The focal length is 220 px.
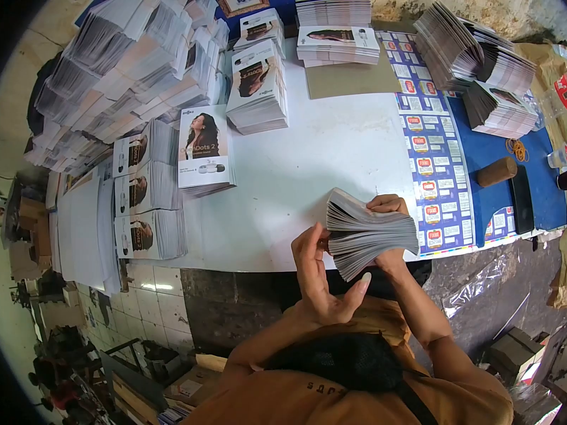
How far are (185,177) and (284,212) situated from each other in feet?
0.652

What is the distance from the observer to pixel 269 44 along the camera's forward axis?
34.7 centimetres

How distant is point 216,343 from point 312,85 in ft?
5.054

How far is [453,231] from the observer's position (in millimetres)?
333

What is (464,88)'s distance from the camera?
0.304m

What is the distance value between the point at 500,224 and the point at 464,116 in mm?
262

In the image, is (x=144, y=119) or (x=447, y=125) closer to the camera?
(x=447, y=125)

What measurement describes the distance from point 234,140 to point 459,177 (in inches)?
19.23

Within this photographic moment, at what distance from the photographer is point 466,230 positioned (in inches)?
12.77

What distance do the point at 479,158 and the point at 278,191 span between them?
0.451m

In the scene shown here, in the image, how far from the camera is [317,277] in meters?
0.240

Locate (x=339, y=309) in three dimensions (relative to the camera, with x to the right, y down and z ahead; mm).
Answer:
(64, 115, 232)

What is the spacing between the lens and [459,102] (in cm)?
33.4

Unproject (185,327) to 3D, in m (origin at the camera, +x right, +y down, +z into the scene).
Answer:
(-0.746, 0.840, 1.326)

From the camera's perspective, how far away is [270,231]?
0.415 m

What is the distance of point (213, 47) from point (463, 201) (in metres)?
0.653

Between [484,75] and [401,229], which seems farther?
[484,75]

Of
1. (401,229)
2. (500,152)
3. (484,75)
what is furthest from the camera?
(500,152)

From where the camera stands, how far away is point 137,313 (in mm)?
1453

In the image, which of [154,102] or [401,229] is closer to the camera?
[401,229]

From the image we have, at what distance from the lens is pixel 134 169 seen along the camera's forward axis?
0.433m

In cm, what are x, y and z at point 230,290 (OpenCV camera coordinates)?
(-33.4, 48.0, 126.1)

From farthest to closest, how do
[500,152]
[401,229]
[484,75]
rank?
[500,152], [484,75], [401,229]
